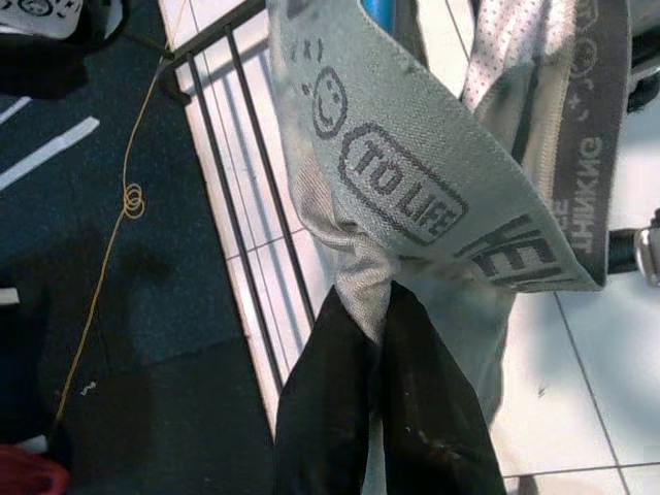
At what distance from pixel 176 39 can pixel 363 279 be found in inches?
44.63

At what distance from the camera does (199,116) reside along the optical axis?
97.3 cm

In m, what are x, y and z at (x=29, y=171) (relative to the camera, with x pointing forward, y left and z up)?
(1.197, 0.882, 0.218)

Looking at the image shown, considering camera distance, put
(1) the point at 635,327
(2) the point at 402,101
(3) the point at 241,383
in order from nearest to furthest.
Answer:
(2) the point at 402,101, (1) the point at 635,327, (3) the point at 241,383

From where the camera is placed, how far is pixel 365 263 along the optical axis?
76mm

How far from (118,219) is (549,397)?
1023 millimetres

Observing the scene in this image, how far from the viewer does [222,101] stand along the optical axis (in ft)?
3.111

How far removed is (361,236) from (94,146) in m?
1.225

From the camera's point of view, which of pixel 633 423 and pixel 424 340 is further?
pixel 633 423

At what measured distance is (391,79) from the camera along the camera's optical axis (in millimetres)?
63

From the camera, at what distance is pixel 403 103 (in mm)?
64

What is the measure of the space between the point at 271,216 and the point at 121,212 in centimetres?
43.4

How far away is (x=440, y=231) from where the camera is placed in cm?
8.3

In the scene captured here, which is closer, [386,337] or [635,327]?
[386,337]

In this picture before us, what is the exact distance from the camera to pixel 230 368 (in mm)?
902

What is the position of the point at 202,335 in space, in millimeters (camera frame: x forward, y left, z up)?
(933, 295, -199)

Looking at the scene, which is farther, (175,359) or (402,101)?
(175,359)

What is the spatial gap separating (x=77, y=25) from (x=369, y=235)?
0.282 meters

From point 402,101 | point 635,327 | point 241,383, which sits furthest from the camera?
point 241,383

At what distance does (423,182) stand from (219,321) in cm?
90.3

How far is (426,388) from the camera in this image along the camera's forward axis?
0.063 m

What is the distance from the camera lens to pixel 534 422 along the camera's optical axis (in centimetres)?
67.6

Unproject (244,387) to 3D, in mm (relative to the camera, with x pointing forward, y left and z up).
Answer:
(887, 191, -299)
